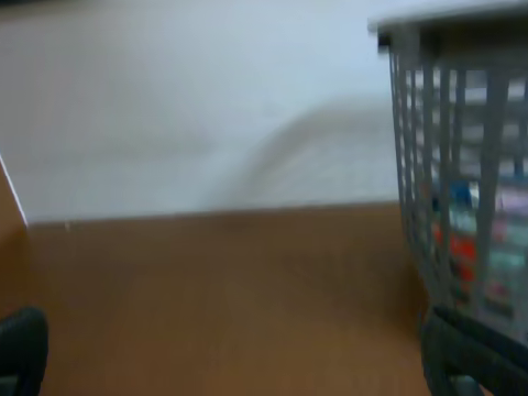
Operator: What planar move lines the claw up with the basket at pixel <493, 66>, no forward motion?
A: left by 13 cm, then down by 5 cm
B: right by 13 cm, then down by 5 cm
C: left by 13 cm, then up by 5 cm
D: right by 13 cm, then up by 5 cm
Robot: D
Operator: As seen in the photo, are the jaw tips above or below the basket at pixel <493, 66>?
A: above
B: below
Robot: B
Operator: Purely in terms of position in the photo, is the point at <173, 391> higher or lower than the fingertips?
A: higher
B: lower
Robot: B
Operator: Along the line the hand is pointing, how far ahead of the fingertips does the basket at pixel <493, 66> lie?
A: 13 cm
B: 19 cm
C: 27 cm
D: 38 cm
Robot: A
